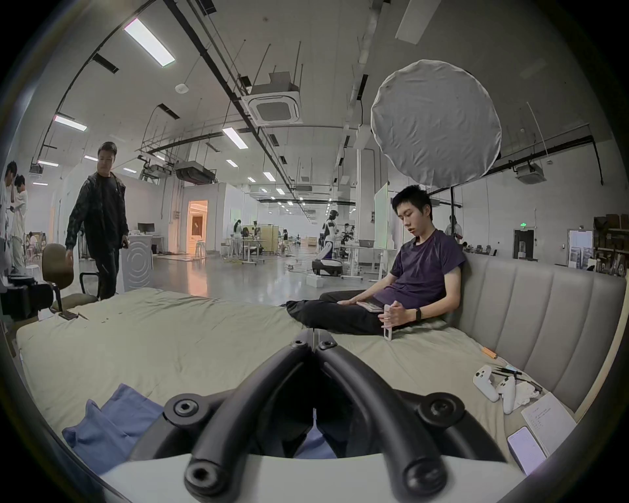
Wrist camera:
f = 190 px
### What's the z-distance of pixel (333, 314) from the camera?
A) 1.6 m
B) 0.7 m
B)

### whats closer to the camera pixel (444, 342) or pixel (230, 113)
A) pixel (230, 113)
B) pixel (444, 342)
B)

### I want to know how far pixel (235, 162) is from the camera.
A) 6.9 m
B) 12.5 m
C) 41.1 m
D) 22.7 m
A)

